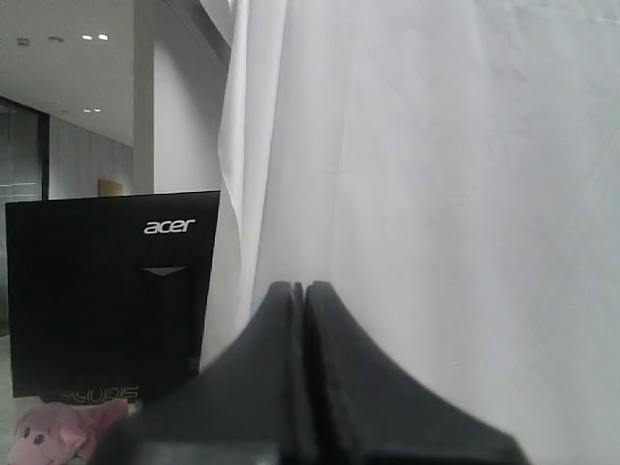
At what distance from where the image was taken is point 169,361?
886 mm

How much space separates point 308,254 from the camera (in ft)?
2.334

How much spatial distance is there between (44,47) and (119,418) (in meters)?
3.889

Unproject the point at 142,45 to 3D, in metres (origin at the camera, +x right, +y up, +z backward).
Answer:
(-1.170, 1.173, -3.402)

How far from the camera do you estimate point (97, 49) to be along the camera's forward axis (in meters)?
4.090

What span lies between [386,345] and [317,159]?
303 millimetres

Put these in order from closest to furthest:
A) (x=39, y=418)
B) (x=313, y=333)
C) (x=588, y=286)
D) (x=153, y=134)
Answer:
(x=313, y=333) → (x=588, y=286) → (x=39, y=418) → (x=153, y=134)

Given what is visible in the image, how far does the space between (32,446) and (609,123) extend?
1.110m

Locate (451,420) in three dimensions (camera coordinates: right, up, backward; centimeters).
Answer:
(1.8, -2.6, -6.1)

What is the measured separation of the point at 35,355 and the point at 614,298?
1067mm

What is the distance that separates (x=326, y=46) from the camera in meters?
0.761

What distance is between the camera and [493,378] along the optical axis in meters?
0.730

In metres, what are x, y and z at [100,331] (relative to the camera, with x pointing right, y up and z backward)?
(-0.408, -0.237, -0.944)

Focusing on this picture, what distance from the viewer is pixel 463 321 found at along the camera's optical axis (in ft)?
2.414

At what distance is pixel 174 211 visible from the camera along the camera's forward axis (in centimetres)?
95.9

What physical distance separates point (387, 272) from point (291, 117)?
283 mm

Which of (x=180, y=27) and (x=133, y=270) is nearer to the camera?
(x=133, y=270)

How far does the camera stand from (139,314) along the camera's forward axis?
2.984ft

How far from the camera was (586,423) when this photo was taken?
71.3 centimetres

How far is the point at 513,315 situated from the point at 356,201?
293 millimetres

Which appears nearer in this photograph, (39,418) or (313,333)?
(313,333)

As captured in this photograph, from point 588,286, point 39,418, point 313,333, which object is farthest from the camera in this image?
point 39,418

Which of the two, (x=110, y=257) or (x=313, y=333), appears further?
(x=110, y=257)
